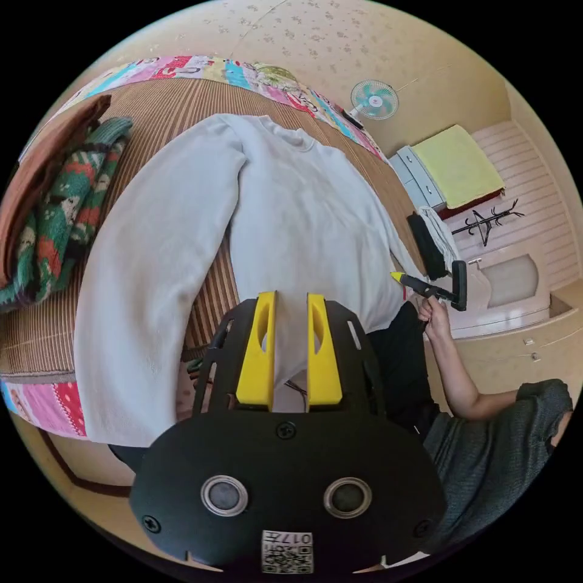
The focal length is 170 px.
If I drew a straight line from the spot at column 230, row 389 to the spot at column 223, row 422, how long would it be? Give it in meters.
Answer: 0.017 m
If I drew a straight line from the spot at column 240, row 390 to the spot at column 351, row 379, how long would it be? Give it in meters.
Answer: 0.048 m
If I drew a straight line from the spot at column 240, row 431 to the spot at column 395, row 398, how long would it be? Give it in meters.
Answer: 0.566 m
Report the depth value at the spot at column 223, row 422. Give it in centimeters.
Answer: 4.6 cm
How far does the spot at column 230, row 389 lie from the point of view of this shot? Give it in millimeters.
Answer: 63 mm
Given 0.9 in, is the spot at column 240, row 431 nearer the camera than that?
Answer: no
